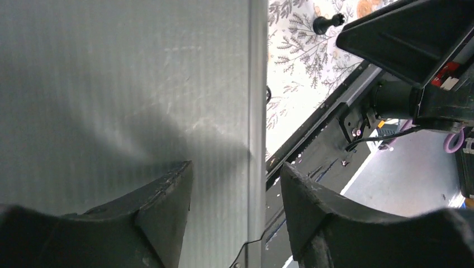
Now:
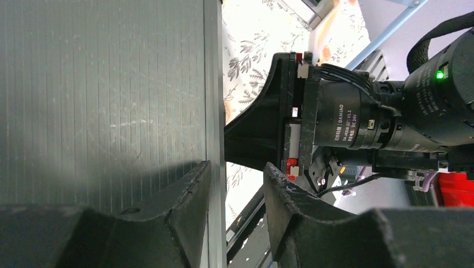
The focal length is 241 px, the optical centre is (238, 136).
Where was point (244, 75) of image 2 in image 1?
[284, 20]
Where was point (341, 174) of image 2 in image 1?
[379, 128]
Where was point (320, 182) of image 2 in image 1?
[355, 133]
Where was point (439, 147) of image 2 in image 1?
out of view
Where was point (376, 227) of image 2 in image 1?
on the gripper
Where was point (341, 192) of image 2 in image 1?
[377, 146]
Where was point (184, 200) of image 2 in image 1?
on the gripper
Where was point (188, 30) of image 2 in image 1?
out of view
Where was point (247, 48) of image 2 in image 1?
out of view
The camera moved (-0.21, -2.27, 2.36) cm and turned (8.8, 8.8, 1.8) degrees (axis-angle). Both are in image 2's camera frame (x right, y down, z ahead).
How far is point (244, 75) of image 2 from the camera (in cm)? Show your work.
In image 1: (284, 20)
Lens distortion: small
With the camera's turn undone = (284, 20) rotated by (-8.8, -8.8, -1.8) degrees = (242, 63)
Parallax in y = 63 - 75 = -12 px
Pixels from centre = 63 - 136 = -73 px
Depth = (focal length * move down - pixels from centre * move ahead) / parallax = (241 * (-2.27) - (-73) * 2.36) / (-12) = (-547.07 - (-172.28)) / (-12) = -374.79 / (-12) = 31.2 cm
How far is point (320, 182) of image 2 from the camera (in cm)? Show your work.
In image 1: (355, 133)
Lens distortion: small
With the camera's turn undone = (355, 133) rotated by (-8.8, -8.8, -1.8) degrees = (313, 166)
Parallax in y = 166 - 182 = -16 px
Pixels from centre = 166 - 136 = 30 px
Depth = (focal length * move down - pixels from centre * move ahead) / parallax = (241 * (-2.27) - 30 * 2.36) / (-16) = (-547.07 - 70.8) / (-16) = -617.87 / (-16) = 38.6 cm
